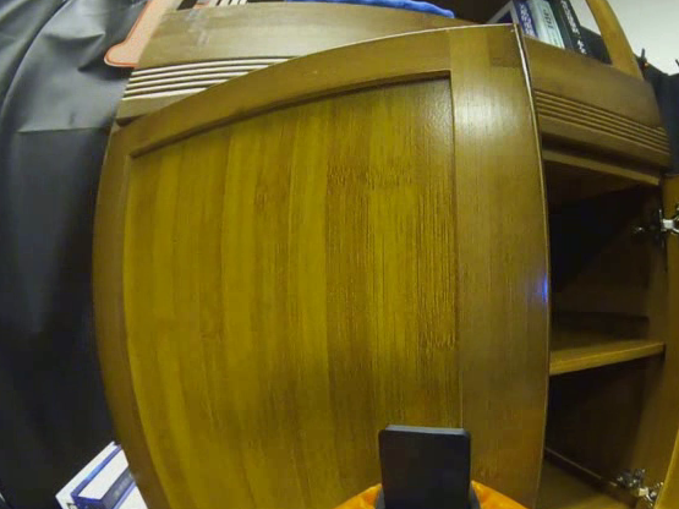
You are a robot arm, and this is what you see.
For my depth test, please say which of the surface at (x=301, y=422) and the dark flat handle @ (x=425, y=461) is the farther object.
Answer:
surface at (x=301, y=422)
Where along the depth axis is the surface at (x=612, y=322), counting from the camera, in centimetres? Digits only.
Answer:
38.7
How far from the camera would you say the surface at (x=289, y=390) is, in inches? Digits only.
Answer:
6.3
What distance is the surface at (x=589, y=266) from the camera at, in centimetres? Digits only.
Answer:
43.8
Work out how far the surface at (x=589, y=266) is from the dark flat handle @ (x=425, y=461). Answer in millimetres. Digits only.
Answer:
461
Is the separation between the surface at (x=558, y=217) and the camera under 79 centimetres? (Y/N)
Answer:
Y.
